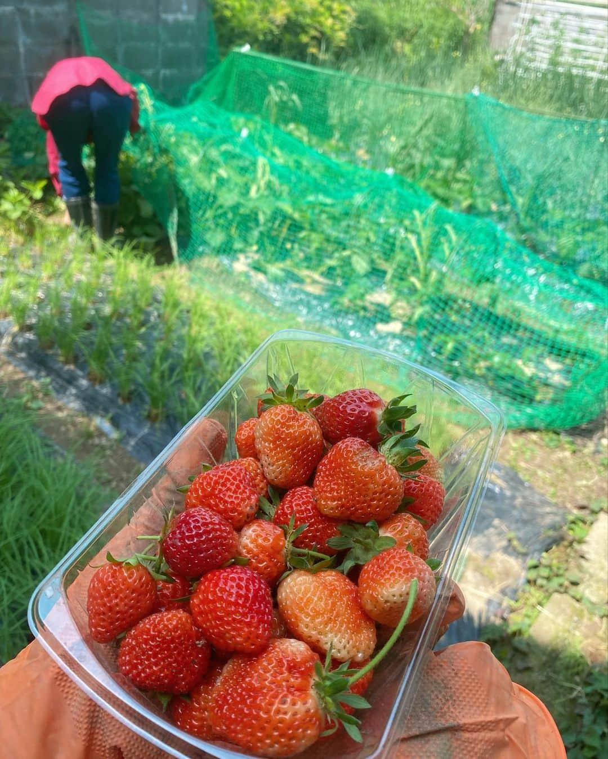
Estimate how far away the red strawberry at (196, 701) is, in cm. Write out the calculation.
Edges: (215, 663), (205, 740)
Real size ≈ 2.7 cm
Apparent size = √((215 - 205)² + (740 - 663)²) = 78 px
Focal length ≈ 610 px
Depth = focal length · real size / apparent size = 610 · 2.7 / 78 = 21.1 cm
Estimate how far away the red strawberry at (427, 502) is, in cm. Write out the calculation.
Edges: (426, 475), (426, 529)
Real size ≈ 2.5 cm
Apparent size = 529 - 475 = 54 px
Depth = focal length · real size / apparent size = 610 · 2.5 / 54 = 28.2 cm
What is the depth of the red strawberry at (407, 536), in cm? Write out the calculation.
Edges: (381, 524), (427, 557)
Real size ≈ 2.3 cm
Apparent size = √((427 - 381)² + (557 - 524)²) = 57 px
Depth = focal length · real size / apparent size = 610 · 2.3 / 57 = 24.6 cm
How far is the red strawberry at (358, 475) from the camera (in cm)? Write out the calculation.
Edges: (312, 484), (403, 485)
Real size ≈ 3.7 cm
Apparent size = √((403 - 312)² + (485 - 484)²) = 91 px
Depth = focal length · real size / apparent size = 610 · 3.7 / 91 = 24.8 cm
